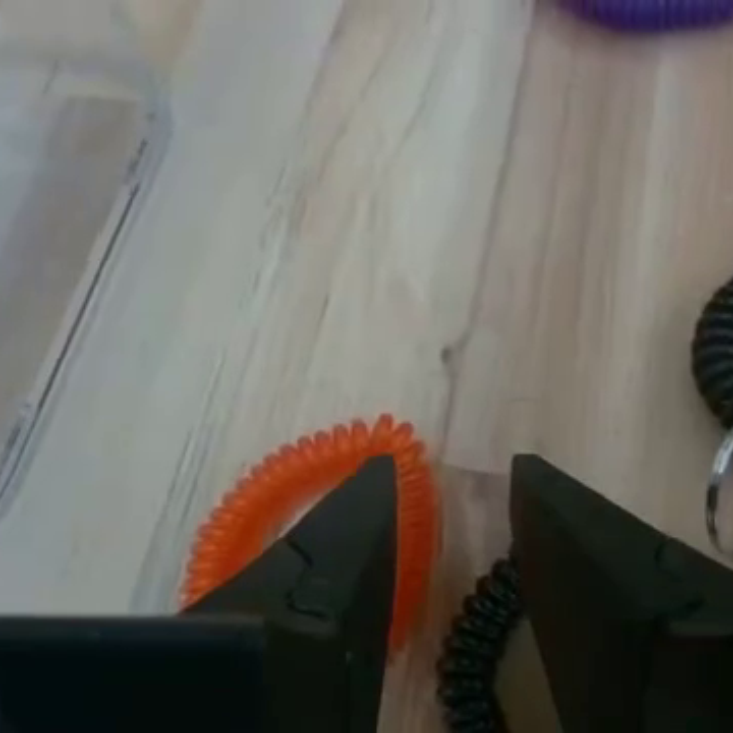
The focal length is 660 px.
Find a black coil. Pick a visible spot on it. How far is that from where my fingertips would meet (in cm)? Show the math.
Where the fingertips would meet: at (458, 488), depth ≈ 11.0 cm
Black coil: at (479, 619), depth ≈ 11.6 cm
Ahead = object depth − fingertip depth = 11.6 − 11.0 = 0.6 cm
Right of the fingertips ≈ 0.4 cm
Down from the fingertips ≈ 2.5 cm
Total distance = √(ahead² + right² + down²) = √(0.6² + 0.4² + 2.5²) = 2.6 cm
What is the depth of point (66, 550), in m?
0.138
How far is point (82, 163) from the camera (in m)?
0.178
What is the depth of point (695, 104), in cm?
15.5
